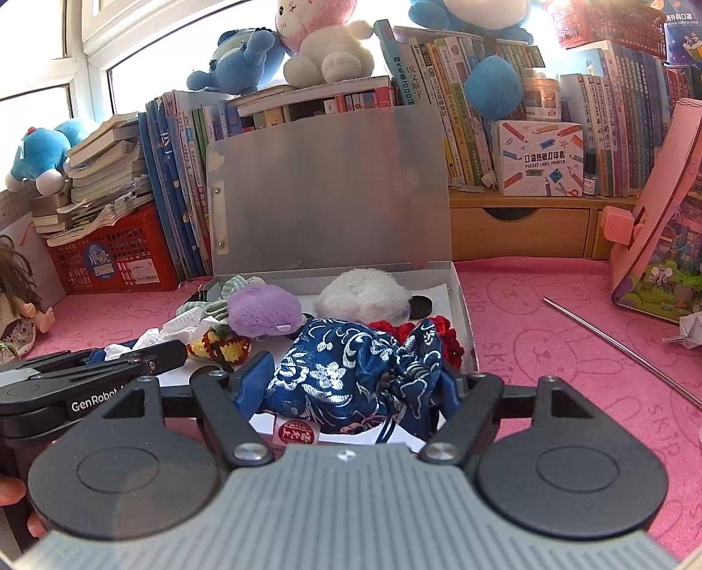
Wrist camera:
Identify the one closer to the camera: point (546,258) or point (420,391).
point (420,391)
By how much does the camera's distance to point (269,130) exceed its distance to point (299,371)? Measure in centimetres.
26.1 cm
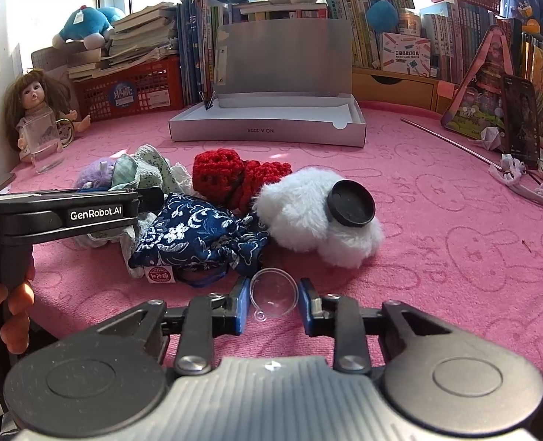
Identify the one closer to the camera: point (189,0) or point (283,142).
point (283,142)
By how much does the camera's distance to point (207,335) exceed its distance to point (203,398)? Measure in centimetres.
2.5 cm
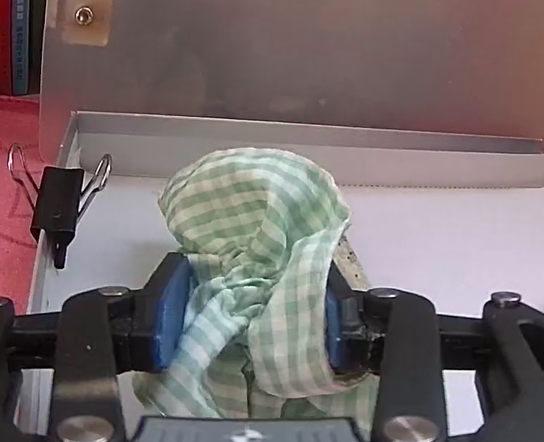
Identify the one closer to the camera: point (22,170) or point (202,329).
point (202,329)
By how much does the camera's distance to point (298,104) exceed its distance to point (226,284)? Measure in centimetres.
13.3 cm
